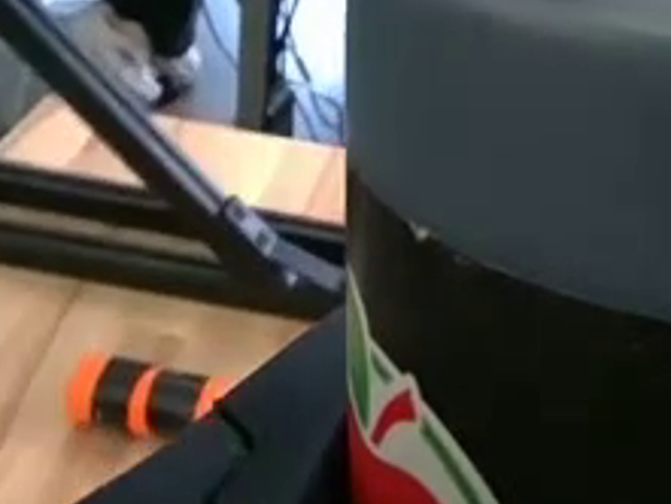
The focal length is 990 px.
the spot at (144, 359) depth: 22 inches.
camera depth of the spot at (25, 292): 23 inches.
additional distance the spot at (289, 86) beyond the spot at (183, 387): 51 inches.
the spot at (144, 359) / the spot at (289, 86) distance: 50 inches.
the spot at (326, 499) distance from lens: 3 inches.
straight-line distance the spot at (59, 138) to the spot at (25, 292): 6 inches.
